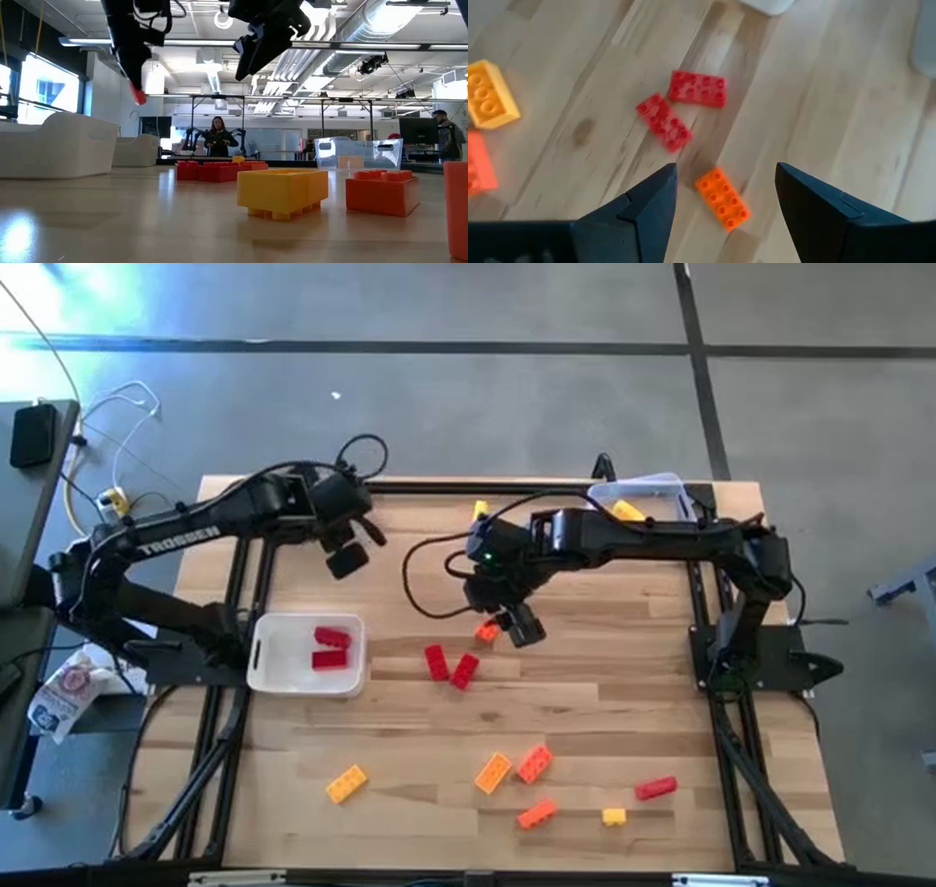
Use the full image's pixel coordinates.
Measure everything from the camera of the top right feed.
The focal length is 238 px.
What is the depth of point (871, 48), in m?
0.316
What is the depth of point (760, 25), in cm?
30.4
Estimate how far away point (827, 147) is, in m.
0.291
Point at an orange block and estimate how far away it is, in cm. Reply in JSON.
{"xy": [722, 197], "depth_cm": 25.1}
